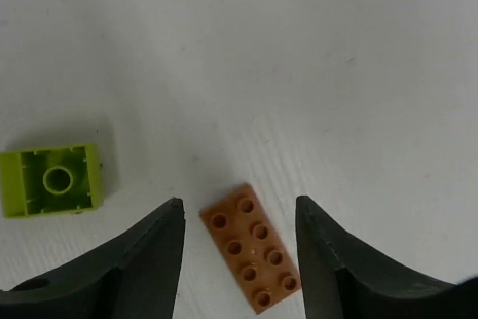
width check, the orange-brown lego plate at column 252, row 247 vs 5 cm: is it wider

Nope.

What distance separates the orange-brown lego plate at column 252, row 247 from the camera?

Roughly 21.8 cm.

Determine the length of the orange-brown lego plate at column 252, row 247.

Roughly 6.5 cm.

